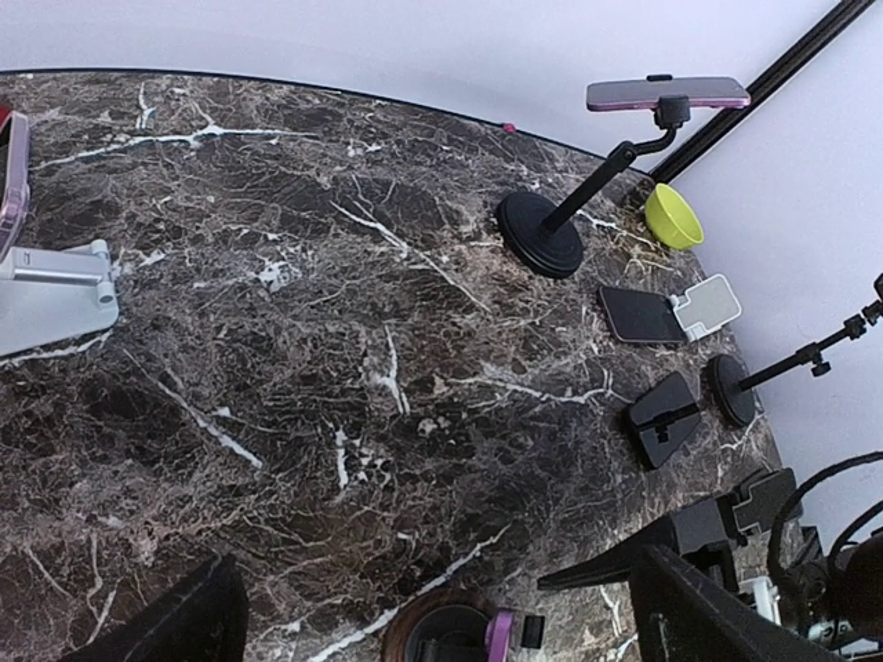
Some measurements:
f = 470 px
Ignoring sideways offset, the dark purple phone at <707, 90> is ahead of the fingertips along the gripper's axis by 0.323 meters.
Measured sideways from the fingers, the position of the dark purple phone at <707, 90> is 0.237 meters to the right.
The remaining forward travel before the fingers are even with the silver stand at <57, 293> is 0.161 meters.
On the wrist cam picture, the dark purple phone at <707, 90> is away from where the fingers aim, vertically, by 0.148 meters up.
